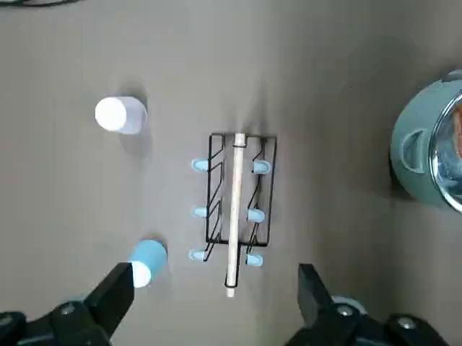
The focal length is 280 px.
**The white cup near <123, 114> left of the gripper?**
Yes

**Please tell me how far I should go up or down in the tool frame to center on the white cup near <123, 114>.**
You'd move 11.6 cm up.

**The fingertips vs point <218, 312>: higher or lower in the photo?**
In the photo, the fingertips appear higher than point <218, 312>.

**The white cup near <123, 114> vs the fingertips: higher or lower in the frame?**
In the frame, the white cup near <123, 114> appears higher than the fingertips.

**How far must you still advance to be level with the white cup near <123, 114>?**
Around 34.2 cm forward.

